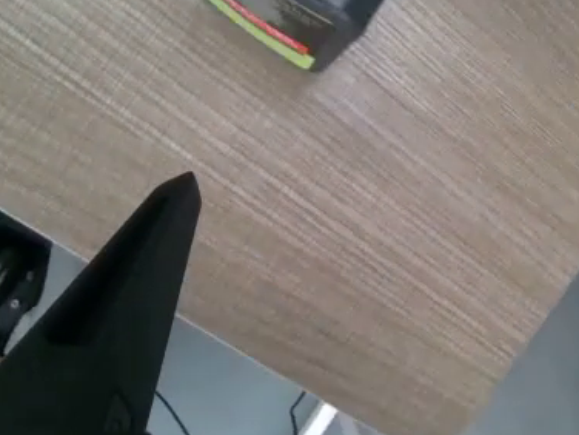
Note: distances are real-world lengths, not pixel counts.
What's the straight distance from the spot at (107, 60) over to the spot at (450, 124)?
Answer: 167 mm.
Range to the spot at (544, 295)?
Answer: 267 mm.
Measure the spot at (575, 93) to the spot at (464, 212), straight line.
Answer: 88 mm.
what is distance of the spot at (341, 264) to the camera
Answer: 262 mm.
